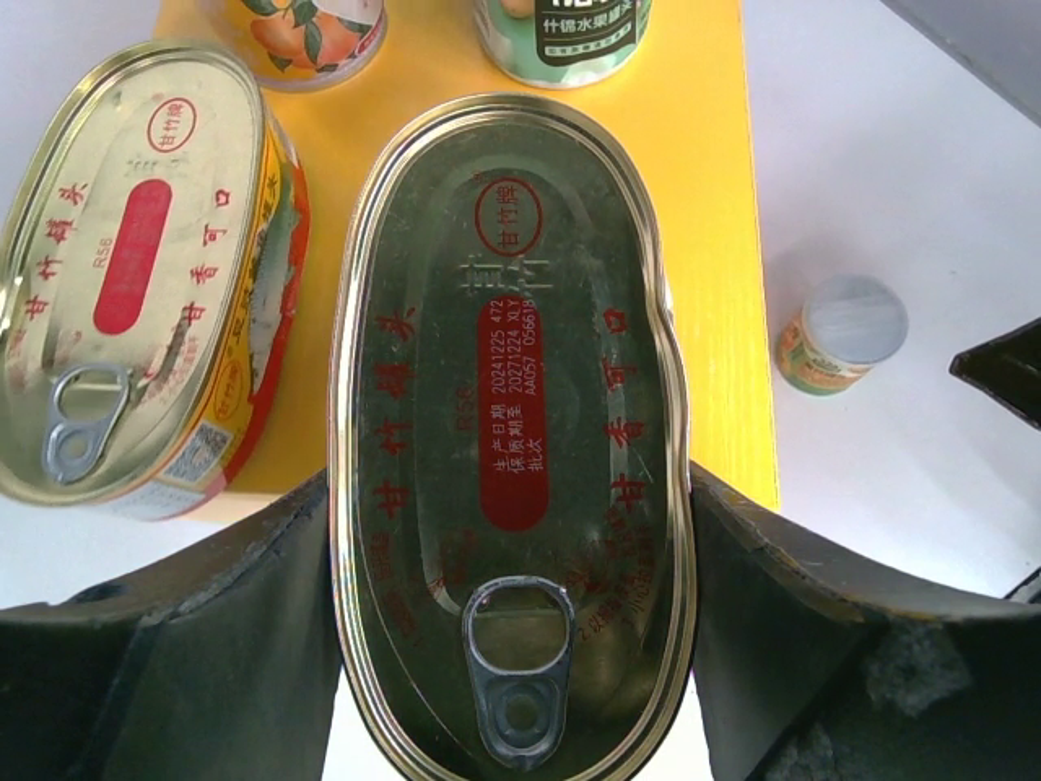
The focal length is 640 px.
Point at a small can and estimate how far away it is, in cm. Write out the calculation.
Pixel: (558, 44)
Opposite edges: (482, 43), (640, 43)
Apparent size = 640 - 482 = 158 px
Actual size ~ 5.7 cm
Depth = focal length * actual size / apparent size = 640 * 5.7 / 158 = 23.1 cm
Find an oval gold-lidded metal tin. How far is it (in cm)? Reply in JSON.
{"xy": [156, 228], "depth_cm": 18.4}
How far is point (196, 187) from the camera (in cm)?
18.6
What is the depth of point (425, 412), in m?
0.127
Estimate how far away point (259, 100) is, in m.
0.190
